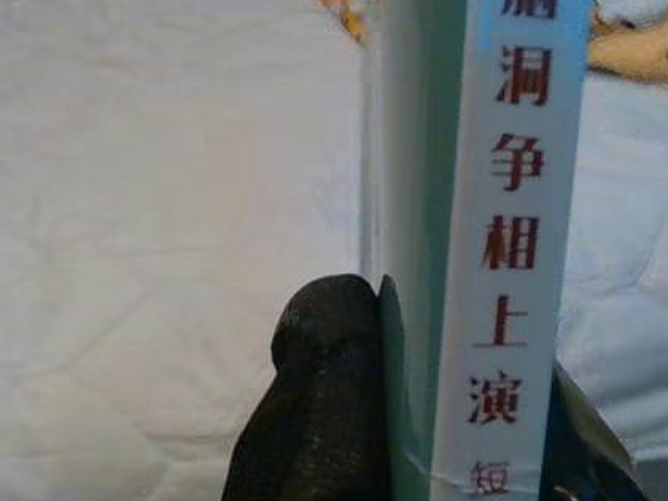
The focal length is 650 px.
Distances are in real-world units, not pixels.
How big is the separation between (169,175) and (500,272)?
0.546 metres

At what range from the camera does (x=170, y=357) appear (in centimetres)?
41.8

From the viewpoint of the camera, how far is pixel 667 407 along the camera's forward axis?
0.415 meters

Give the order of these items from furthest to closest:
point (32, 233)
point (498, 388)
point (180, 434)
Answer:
point (32, 233)
point (180, 434)
point (498, 388)

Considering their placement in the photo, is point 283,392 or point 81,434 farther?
point 81,434

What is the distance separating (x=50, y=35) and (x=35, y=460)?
0.708m

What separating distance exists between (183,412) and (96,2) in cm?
81.8

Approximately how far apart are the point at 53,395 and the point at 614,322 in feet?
1.188

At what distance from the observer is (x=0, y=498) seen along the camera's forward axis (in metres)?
0.383

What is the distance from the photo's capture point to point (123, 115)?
2.262ft

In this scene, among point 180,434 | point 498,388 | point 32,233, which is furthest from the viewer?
point 32,233

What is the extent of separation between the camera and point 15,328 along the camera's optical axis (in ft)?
1.481

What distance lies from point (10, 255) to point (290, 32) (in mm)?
435

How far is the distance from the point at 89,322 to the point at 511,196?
43.4 cm

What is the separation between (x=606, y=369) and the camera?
1.336 ft

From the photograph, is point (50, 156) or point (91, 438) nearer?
point (91, 438)

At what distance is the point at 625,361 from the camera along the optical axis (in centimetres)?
40.9

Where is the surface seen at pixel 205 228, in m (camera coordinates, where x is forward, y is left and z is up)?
(0.507, 0.100, 0.017)

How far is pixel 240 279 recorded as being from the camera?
45.8cm

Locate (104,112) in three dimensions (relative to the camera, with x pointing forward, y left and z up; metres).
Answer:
(0.705, 0.247, 0.149)

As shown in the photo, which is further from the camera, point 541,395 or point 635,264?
point 635,264

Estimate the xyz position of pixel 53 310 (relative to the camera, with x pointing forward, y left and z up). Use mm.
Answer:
(460, 198, -43)

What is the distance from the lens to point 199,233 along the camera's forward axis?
0.503m
